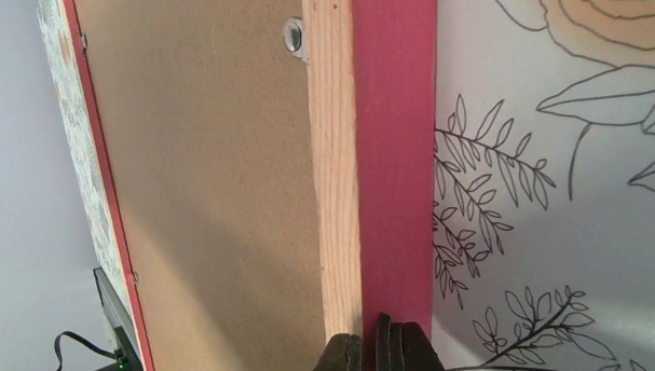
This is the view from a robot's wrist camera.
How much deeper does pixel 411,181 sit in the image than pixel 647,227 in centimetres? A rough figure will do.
Just about 3cm.
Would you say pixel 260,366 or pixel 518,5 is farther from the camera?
I think pixel 260,366.
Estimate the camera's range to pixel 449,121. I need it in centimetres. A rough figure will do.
Depth: 9cm.
